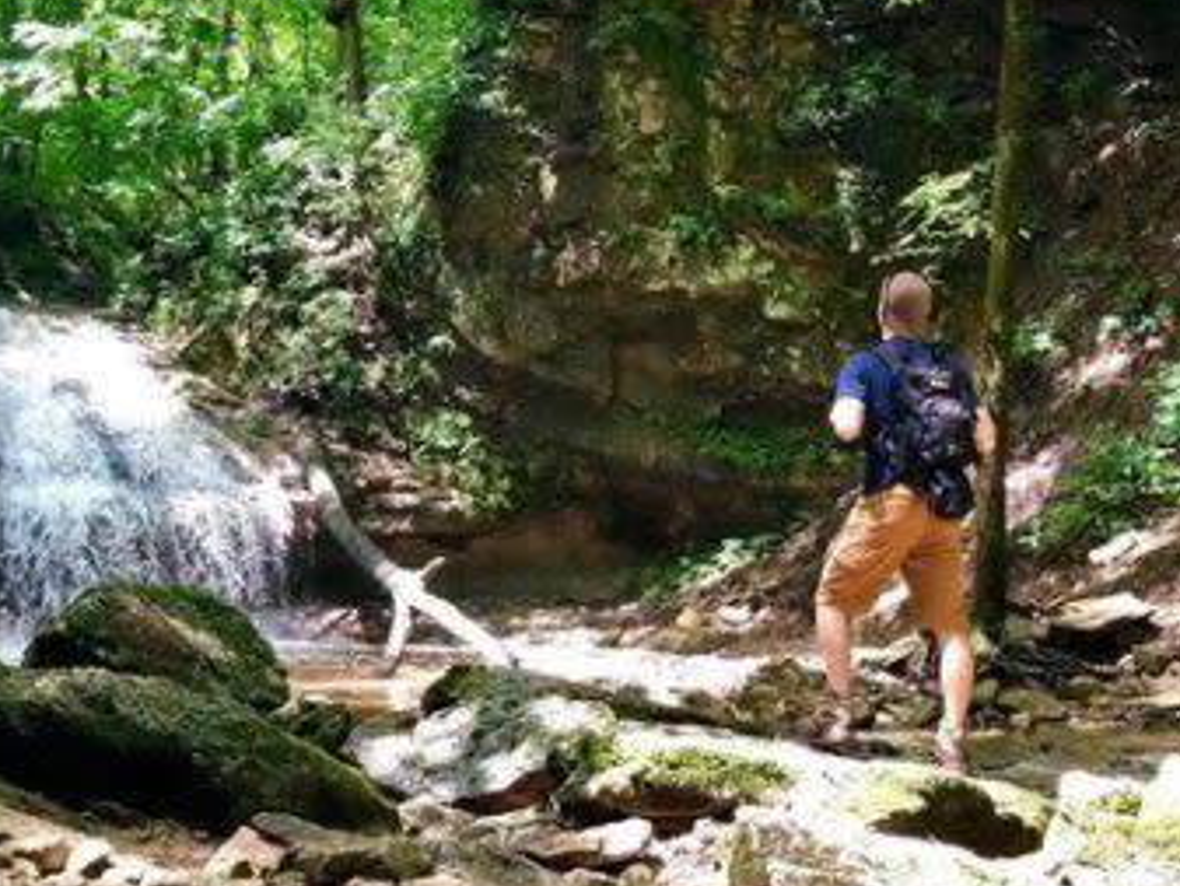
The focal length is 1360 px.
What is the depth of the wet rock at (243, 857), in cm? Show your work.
Opposite edges: (206, 859), (283, 855)
True size: about 25.0 cm
Size in the image = sqrt((283 - 206)^2 + (859 - 855)^2) = 77 px
Distance from the camera = focal length * true size / size in the image = 1360 * 25.0 / 77 = 441.6 cm
